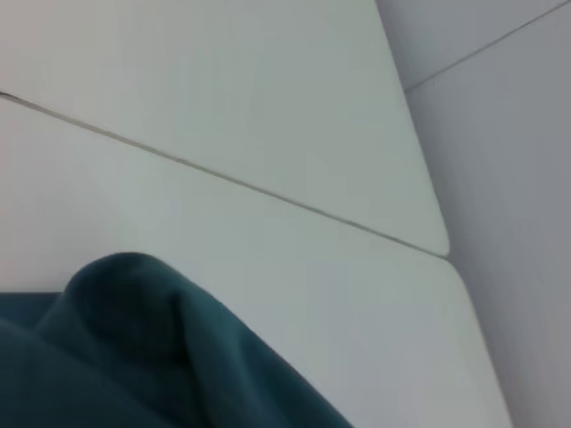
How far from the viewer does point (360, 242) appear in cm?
57.7

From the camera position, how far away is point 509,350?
0.713 m

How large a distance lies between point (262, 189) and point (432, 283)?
0.222 meters

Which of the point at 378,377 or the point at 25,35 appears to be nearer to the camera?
the point at 25,35

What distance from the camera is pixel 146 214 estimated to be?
0.390 meters

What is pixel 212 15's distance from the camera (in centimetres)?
53.4

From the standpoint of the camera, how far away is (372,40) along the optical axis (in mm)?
787

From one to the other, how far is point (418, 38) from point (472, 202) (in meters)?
0.182

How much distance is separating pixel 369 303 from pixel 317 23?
26.2 cm

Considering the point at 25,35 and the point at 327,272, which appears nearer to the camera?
the point at 25,35

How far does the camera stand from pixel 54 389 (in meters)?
0.277

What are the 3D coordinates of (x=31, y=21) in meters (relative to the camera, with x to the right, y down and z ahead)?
(-0.121, -0.092, 0.379)

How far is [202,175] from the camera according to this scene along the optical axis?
446mm

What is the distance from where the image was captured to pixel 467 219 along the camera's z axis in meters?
0.755

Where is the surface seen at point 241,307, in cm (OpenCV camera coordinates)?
(-2.3, 4.9, 42.4)

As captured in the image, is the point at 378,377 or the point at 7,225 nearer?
the point at 7,225

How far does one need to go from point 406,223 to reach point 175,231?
30.2 cm

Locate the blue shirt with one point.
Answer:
(139, 317)
